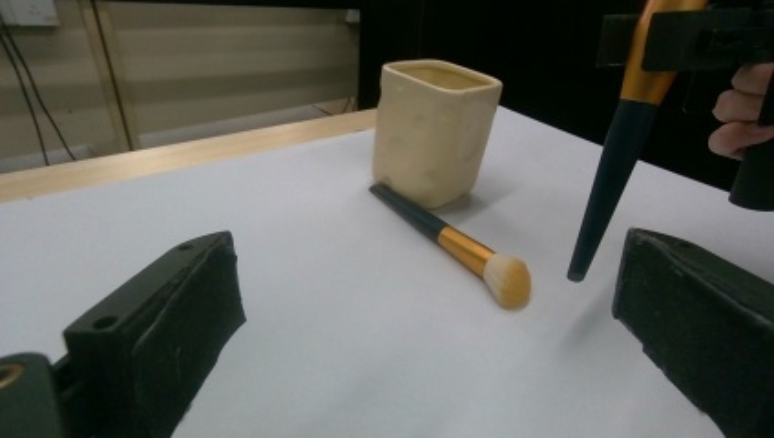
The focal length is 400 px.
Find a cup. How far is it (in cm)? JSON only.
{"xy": [439, 99], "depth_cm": 28.9}
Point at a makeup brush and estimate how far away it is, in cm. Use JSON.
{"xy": [501, 269], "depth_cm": 26.2}
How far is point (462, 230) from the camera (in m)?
0.333
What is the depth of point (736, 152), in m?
0.230
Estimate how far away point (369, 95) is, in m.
1.355
